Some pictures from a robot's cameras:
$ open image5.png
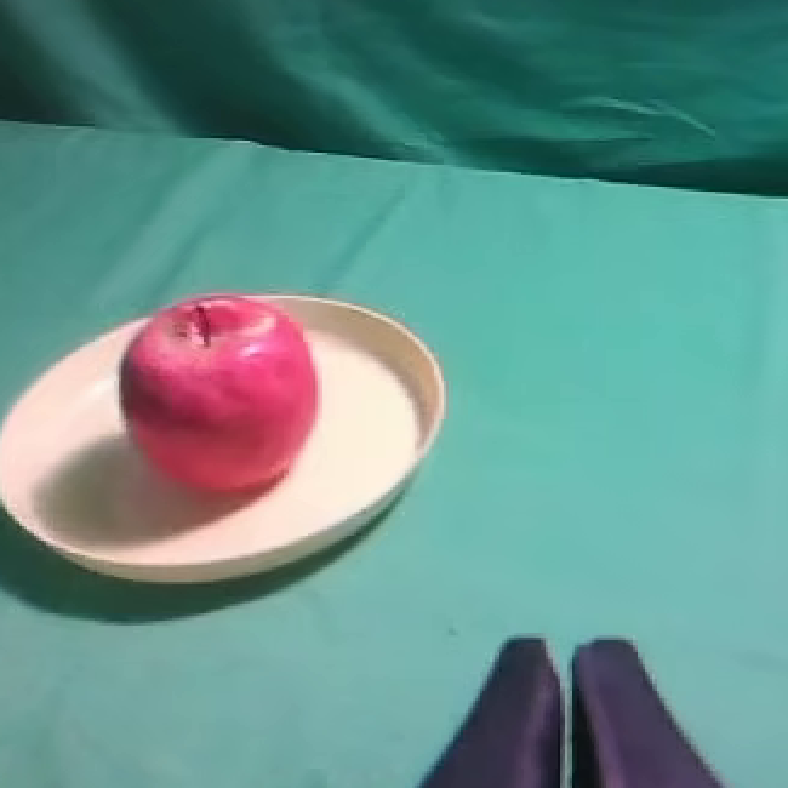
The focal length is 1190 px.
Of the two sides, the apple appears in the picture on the left.
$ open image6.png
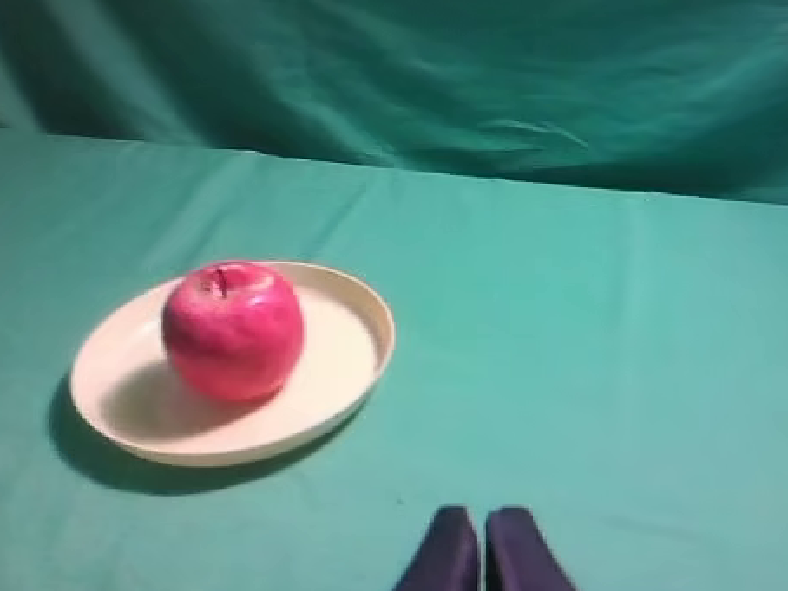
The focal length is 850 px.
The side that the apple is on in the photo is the left.
